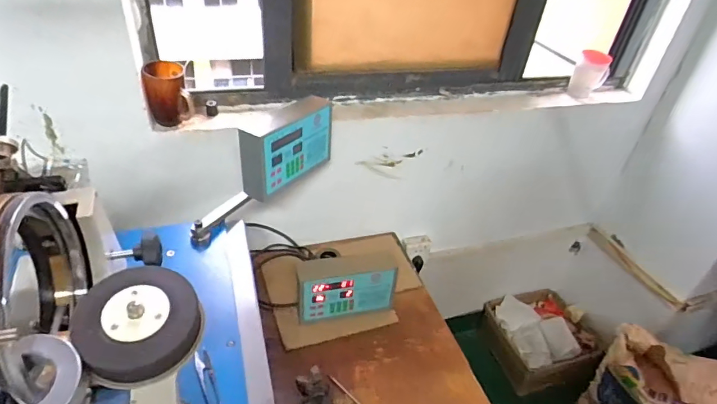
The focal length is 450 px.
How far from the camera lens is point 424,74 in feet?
3.721

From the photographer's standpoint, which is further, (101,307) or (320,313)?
(320,313)

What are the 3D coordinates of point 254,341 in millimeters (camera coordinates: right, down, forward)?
(-174, 234, 745)

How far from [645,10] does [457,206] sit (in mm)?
739

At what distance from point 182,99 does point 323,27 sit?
34.6 centimetres

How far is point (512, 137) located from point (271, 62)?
29.73 inches

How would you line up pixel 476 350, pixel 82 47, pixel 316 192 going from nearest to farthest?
pixel 82 47
pixel 316 192
pixel 476 350

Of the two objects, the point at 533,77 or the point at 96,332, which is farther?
the point at 533,77

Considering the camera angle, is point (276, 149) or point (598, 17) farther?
point (598, 17)

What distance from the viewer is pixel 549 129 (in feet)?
4.555

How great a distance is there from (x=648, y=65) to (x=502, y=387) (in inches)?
45.31

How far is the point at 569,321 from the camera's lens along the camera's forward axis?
169.8 centimetres

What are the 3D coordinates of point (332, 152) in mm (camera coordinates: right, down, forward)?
(-65, -123, 1104)

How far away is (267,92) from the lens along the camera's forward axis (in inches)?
40.87

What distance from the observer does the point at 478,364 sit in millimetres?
1729

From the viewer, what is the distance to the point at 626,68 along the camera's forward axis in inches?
51.26

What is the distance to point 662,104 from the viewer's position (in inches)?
50.71

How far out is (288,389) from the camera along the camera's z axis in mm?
913

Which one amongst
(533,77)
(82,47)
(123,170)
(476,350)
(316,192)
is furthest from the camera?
(476,350)

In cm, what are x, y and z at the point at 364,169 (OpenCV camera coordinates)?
(1.5, -8.3, 114.1)

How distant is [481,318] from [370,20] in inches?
47.78

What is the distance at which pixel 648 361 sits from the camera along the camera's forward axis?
116.8cm

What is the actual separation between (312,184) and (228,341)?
485 mm
